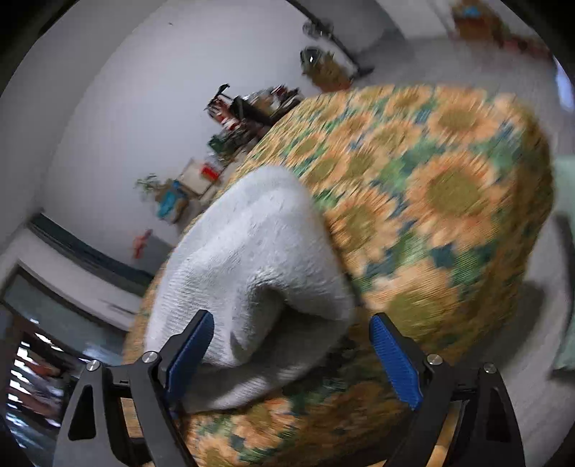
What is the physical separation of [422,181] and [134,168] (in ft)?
9.118

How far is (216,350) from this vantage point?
123 mm

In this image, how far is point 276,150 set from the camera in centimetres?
39.1

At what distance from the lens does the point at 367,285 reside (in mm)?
137

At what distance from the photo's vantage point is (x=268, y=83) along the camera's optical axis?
6.275 feet

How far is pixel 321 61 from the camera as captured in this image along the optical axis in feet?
5.541

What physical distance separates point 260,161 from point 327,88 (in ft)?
7.725

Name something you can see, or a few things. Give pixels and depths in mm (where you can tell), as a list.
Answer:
- sunflower-cloth bench (431,187): 130 mm
- sweater (251,252)

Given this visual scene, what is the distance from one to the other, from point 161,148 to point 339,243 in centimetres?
258.1

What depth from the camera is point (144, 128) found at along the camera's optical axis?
177.8cm

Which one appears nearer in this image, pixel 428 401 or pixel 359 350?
pixel 428 401

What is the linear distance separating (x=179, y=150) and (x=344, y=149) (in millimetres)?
2435

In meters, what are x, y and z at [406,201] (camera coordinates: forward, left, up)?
(0.141, -0.085, 0.035)

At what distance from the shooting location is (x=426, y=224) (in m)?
0.123

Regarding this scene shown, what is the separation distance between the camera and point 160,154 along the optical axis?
2.002 m

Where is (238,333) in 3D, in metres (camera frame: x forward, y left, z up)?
(0.117, 0.029, -0.047)

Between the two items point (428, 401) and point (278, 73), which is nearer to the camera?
point (428, 401)

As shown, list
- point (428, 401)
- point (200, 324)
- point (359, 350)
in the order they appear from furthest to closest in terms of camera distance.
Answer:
point (359, 350) → point (200, 324) → point (428, 401)
